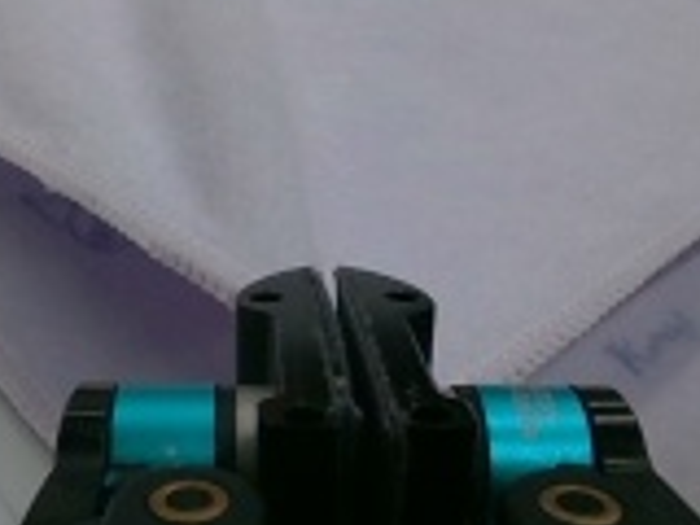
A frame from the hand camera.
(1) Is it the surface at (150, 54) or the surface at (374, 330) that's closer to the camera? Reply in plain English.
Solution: The surface at (374, 330), by the look of it.
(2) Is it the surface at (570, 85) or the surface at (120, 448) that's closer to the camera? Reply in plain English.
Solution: The surface at (120, 448), by the look of it.
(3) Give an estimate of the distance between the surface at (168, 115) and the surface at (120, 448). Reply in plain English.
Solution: It comes to 137 mm.
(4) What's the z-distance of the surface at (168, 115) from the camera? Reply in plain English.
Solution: Somewhere near 207 mm.
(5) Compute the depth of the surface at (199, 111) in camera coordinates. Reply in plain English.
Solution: It's 210 mm away.
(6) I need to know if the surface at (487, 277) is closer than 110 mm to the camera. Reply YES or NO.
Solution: NO.
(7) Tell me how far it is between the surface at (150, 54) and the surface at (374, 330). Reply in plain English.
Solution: Roughly 151 mm.
